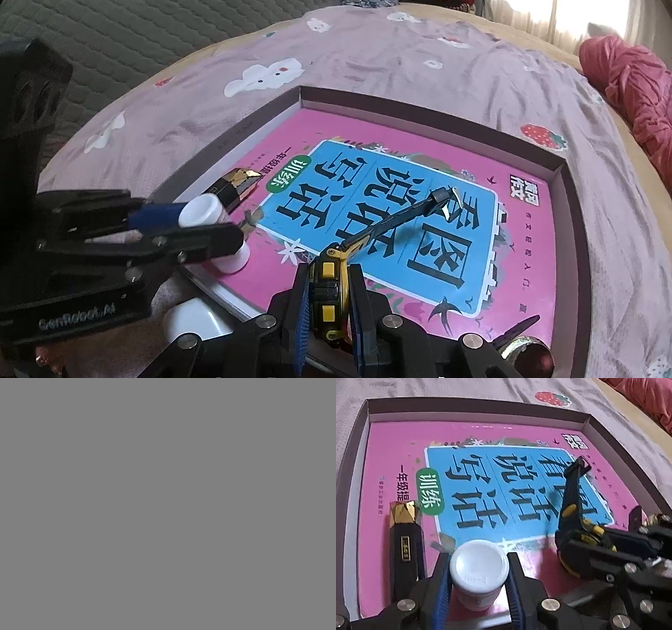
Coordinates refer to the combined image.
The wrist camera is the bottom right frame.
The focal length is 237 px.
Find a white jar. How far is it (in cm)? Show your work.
Pixel: (478, 569)
Edge pixels: (449, 564), (503, 584)
Apparent size = sqrt((503 - 449)^2 + (584 - 564)^2) = 58 px
Real size: about 2.4 cm
Depth = focal length * real size / apparent size = 237 * 2.4 / 58 = 9.8 cm
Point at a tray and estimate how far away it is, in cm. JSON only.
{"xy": [343, 499], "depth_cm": 14.0}
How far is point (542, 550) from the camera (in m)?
0.169
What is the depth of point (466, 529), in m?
0.169
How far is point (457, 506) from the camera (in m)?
0.181
